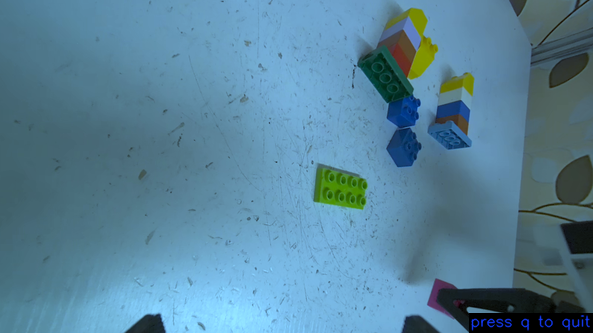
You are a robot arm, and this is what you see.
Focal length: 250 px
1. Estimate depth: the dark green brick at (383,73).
about 273 millimetres
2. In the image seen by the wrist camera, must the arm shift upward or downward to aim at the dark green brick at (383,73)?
up
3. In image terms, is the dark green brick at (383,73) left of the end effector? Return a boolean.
false
